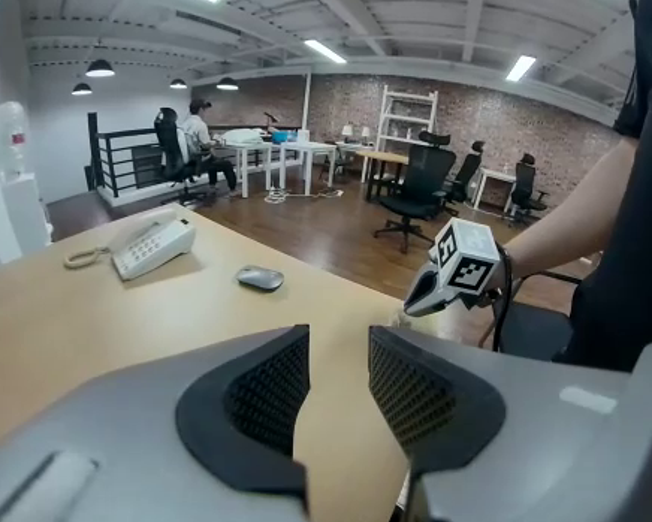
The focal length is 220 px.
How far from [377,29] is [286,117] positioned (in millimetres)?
2956

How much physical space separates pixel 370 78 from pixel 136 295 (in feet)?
17.276

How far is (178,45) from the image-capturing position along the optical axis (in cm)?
270.9

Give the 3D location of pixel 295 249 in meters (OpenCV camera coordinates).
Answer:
(-0.288, -0.109, 2.111)

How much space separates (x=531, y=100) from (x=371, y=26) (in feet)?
10.916

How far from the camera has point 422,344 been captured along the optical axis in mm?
91

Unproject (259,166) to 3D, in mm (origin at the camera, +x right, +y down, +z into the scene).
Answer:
(-1269, -1739, 3903)

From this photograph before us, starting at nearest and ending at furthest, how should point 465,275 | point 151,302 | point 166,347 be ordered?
point 465,275, point 166,347, point 151,302

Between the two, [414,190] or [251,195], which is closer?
[414,190]

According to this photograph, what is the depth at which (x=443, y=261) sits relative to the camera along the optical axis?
30.3 cm

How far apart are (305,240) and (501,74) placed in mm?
4504

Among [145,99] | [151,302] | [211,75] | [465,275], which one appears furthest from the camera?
[211,75]

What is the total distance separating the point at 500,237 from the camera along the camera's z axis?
2806 mm

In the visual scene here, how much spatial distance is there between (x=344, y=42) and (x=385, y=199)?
3668 mm

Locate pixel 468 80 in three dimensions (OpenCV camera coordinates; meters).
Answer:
(2.721, -3.327, 2.955)

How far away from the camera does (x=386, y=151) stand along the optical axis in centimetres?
426.4

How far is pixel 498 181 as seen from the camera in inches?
142.51

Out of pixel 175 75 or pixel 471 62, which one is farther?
pixel 175 75

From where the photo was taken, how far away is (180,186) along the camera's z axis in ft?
8.958

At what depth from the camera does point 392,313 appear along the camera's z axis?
0.458 m

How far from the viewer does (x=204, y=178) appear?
2942 millimetres

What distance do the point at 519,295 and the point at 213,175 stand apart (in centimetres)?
378.6
